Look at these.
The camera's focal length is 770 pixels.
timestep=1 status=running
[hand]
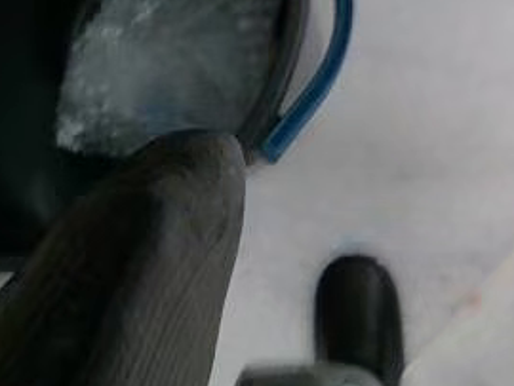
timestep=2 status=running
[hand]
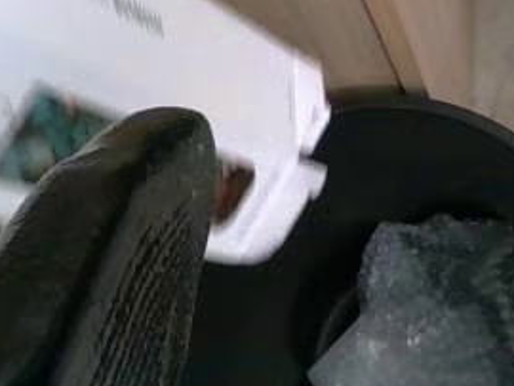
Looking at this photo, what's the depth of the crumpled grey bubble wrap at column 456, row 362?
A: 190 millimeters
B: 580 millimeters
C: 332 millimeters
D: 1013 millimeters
B: 580 millimeters
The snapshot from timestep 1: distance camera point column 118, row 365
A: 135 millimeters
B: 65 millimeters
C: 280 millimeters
B: 65 millimeters
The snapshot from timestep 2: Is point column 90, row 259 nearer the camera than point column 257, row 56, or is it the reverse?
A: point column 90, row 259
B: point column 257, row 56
A: point column 90, row 259
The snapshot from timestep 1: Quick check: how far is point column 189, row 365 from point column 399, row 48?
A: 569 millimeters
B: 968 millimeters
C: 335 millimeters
A: 569 millimeters
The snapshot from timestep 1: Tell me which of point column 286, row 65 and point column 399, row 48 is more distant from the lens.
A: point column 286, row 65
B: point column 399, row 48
B: point column 399, row 48
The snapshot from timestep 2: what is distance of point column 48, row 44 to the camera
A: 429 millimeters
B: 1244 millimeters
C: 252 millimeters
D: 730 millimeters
C: 252 millimeters
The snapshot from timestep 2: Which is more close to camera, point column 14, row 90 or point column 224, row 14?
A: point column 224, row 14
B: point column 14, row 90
B: point column 14, row 90
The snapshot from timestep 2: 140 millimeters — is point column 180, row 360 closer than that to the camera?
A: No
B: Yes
B: Yes
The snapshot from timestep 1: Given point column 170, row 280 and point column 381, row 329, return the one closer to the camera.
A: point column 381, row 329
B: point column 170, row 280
B: point column 170, row 280
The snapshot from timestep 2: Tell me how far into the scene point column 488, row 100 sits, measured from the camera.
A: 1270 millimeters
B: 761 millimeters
B: 761 millimeters
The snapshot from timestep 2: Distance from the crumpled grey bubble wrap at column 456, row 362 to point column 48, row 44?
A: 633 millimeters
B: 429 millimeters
B: 429 millimeters
